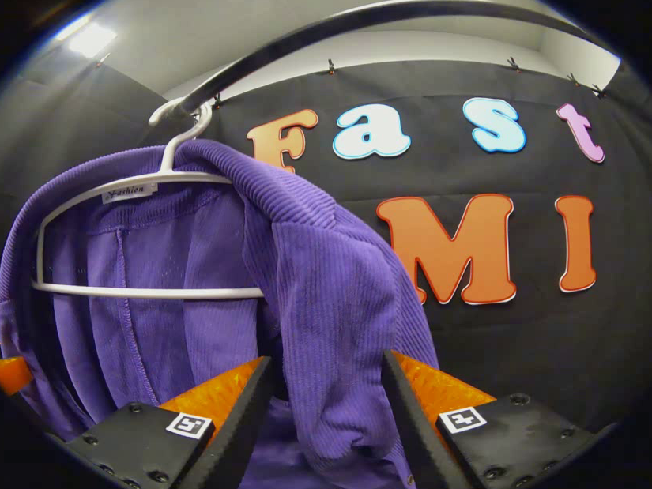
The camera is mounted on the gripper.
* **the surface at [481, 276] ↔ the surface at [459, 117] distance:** 22.3 inches
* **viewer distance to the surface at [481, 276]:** 22.1 inches
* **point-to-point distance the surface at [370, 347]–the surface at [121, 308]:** 8.2 inches
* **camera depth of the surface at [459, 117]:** 25.2 inches
